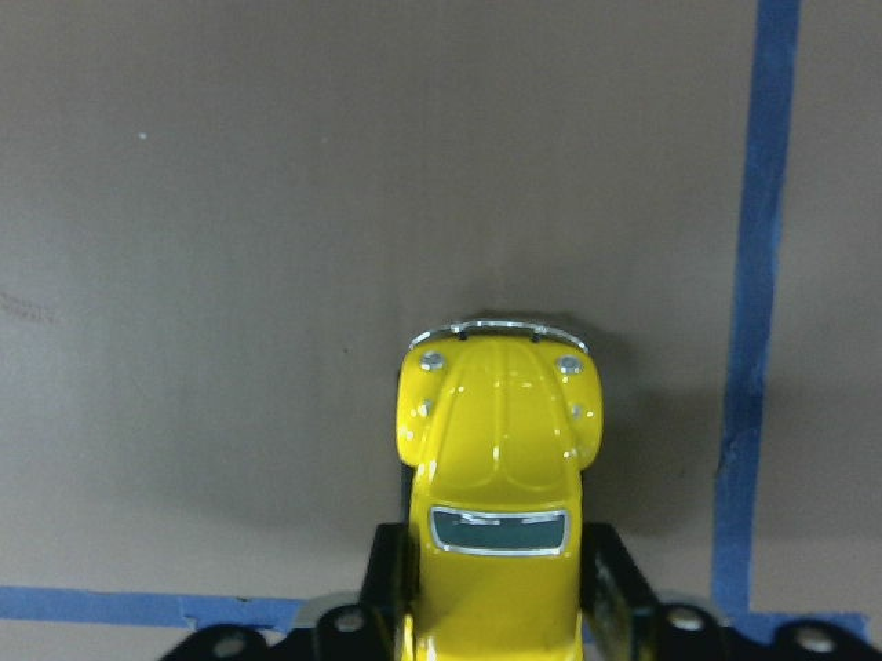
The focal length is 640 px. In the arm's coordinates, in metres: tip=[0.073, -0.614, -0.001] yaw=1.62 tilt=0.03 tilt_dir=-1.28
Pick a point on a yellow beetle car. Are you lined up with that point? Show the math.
Yellow beetle car: pixel (500, 409)
Where the gripper would land: (492, 542)
Error right in the image ≈ 0.001 m
Error up in the image ≈ 0.045 m
Image right, in the arm's axes = (cos(yaw), sin(yaw)) = (cos(1.62), sin(1.62)) = (-0.049, 0.999)
Image up, in the arm's axes = (-sin(yaw), cos(yaw)) = (-0.999, -0.049)
Move = error right × image right + error up × image up = 0.001 × (-0.049, 0.999) + 0.045 × (-0.999, -0.049) = (-0.045, -0.001) m
New position = tip + move = (0.073, -0.614) + (-0.045, -0.001) = (0.028, -0.615) m
Length of the move = √((-0.045)² + (-0.001)²) = 0.045 m
Lined up (within 0.02 m)? 0.045 ≥ 0.02, so no
